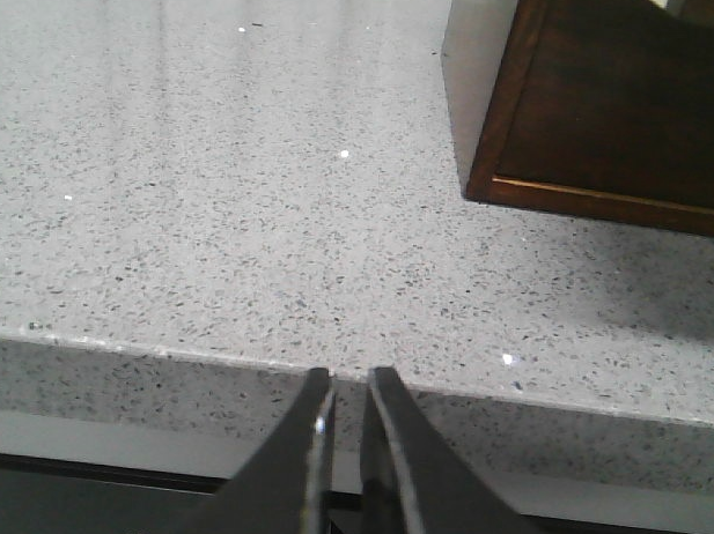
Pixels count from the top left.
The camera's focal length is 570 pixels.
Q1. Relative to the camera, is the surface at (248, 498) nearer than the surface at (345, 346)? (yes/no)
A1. Yes

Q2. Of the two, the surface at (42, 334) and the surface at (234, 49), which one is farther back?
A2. surface at (234, 49)

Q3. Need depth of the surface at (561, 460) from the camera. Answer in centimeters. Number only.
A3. 20.4

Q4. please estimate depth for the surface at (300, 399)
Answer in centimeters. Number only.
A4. 9.8

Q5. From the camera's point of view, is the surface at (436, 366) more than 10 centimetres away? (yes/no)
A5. Yes

